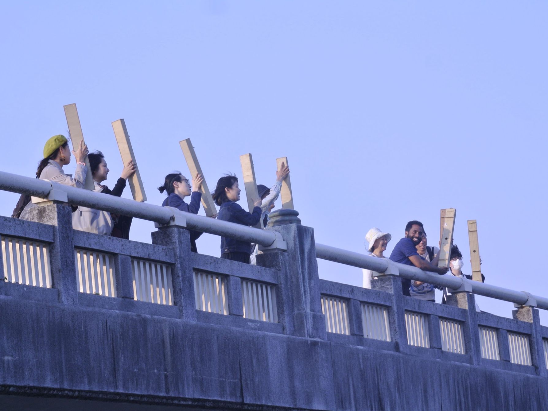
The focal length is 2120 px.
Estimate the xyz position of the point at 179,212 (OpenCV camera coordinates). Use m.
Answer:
(-0.73, 0.06, 16.42)

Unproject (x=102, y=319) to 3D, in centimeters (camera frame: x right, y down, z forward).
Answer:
(-115, 77, 1425)

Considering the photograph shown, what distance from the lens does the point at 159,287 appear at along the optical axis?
1606 centimetres

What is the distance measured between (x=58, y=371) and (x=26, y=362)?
41 centimetres

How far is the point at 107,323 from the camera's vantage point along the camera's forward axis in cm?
1432

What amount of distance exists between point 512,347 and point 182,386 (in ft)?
35.8

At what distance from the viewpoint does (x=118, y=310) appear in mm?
14864

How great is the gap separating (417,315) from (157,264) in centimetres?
665

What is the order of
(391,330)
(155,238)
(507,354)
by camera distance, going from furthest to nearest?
(507,354) → (391,330) → (155,238)

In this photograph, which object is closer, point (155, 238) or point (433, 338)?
point (155, 238)

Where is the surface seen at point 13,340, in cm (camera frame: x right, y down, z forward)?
(-159, 82, 1294)

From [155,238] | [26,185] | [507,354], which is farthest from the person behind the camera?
[507,354]

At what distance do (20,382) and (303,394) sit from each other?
209 inches

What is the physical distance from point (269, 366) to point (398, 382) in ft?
11.2

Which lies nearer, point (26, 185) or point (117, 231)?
point (26, 185)

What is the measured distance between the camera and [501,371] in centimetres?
2413

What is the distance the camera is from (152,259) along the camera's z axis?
627 inches

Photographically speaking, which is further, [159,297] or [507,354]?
[507,354]

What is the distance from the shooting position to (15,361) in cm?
1288

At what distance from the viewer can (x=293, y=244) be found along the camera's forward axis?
61.7 feet

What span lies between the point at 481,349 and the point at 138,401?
998 centimetres

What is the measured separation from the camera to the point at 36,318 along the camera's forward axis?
13308 mm

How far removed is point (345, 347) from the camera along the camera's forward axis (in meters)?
19.1
